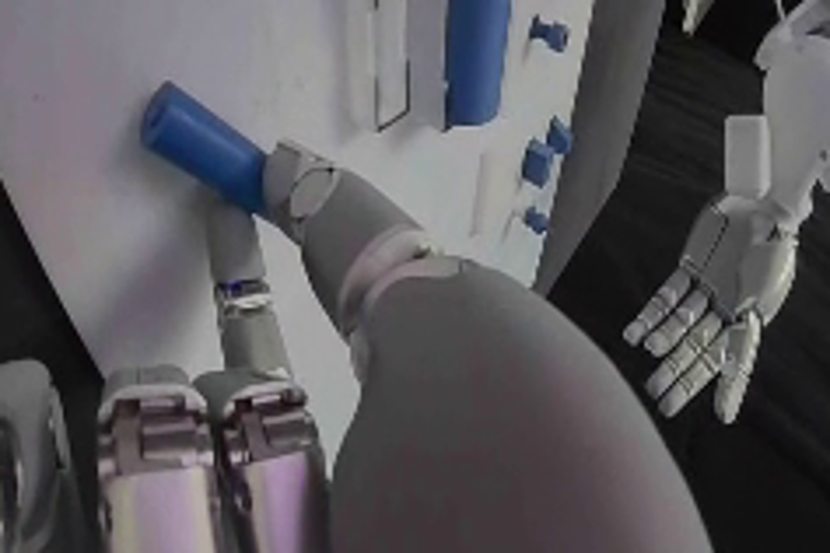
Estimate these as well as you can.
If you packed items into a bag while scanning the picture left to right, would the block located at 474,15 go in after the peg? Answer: yes
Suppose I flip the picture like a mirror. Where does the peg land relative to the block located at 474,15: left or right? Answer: right
